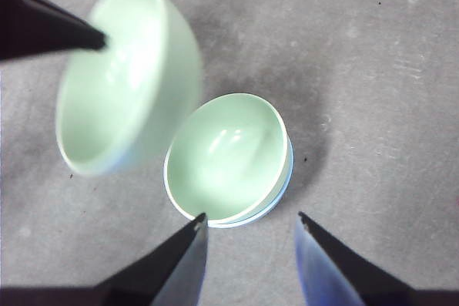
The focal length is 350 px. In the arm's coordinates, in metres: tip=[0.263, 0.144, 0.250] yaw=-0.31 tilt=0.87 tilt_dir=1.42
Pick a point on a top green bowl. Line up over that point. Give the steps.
Top green bowl: at (127, 94)
Spot straight below the gripper: (294, 293)
Offset right in the image ≈ -0.129 m
Offset up in the image ≈ 0.150 m
Image right, in the arm's axes = (cos(yaw), sin(yaw)) = (cos(-0.31), sin(-0.31)) = (0.952, -0.305)
Image up, in the arm's axes = (-sin(yaw), cos(yaw)) = (0.305, 0.952)
Move = offset right · image right + offset up · image up = -0.129 · (0.952, -0.305) + 0.150 · (0.305, 0.952) = (-0.077, 0.182) m
Goal = tip + move = (0.263, 0.144) + (-0.077, 0.182) = (0.186, 0.326) m
Distance to move = √((-0.077)² + 0.182²) = 0.198 m
Lined up to begin with (within 0.02 m)? 0.198 ≥ 0.02, so no
